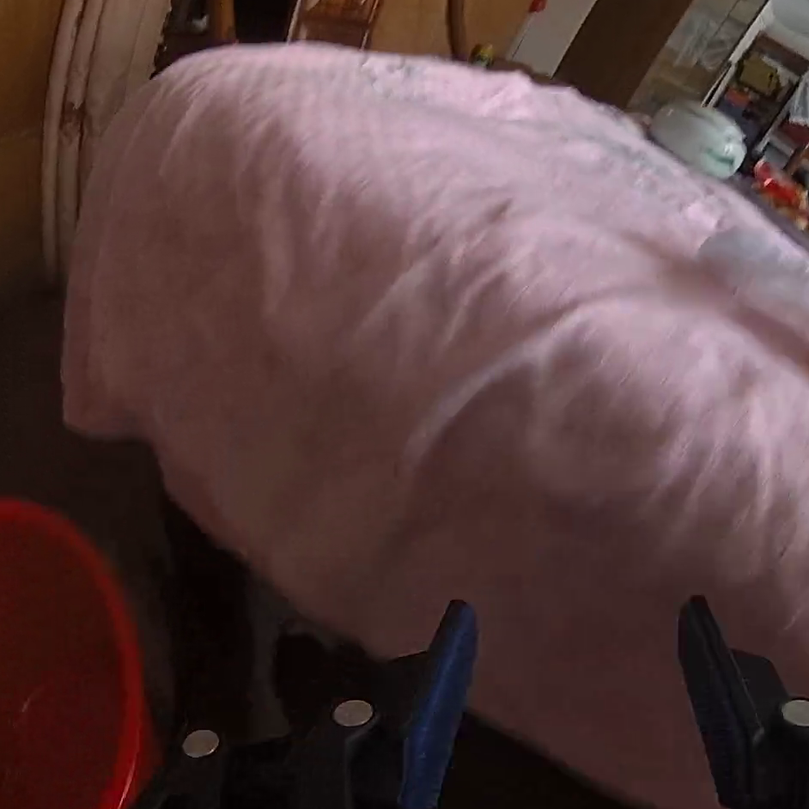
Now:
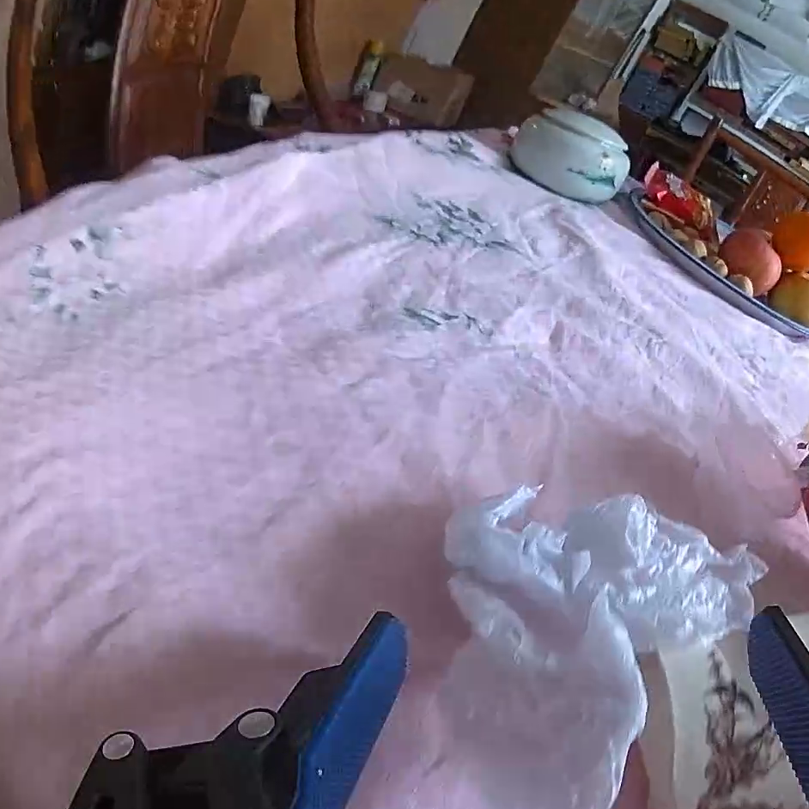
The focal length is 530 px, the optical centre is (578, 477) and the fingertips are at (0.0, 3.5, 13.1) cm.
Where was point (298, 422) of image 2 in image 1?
[588, 192]
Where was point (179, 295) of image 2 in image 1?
[476, 118]
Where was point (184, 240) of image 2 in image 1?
[462, 96]
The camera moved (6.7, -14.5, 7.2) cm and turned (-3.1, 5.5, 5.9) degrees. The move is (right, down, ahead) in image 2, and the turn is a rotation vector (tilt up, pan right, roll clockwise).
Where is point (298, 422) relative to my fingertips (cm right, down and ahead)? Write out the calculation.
Same point in image 1: (588, 192)
Lens distortion: too large to triangulate
Depth by eye ≈ 17.2 cm
Right of the camera ≈ -10.1 cm
Down from the camera ≈ -2.0 cm
From the fingertips = (right, down, depth) - fingertips = (-10.1, -2.0, 17.2) - (0.0, 3.5, 13.1) = (-10.1, -5.5, 4.1) cm
Between the fingers? no
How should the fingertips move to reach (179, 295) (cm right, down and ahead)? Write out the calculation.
Same point in image 1: (476, 118)
Lens distortion: too large to triangulate
Depth by eye ≈ 17.6 cm
Right of the camera ≈ -17.8 cm
Down from the camera ≈ -8.2 cm
From the fingertips = (right, down, depth) - fingertips = (-17.8, -8.2, 17.6) - (0.0, 3.5, 13.1) = (-17.8, -11.7, 4.5) cm
Between the fingers? no
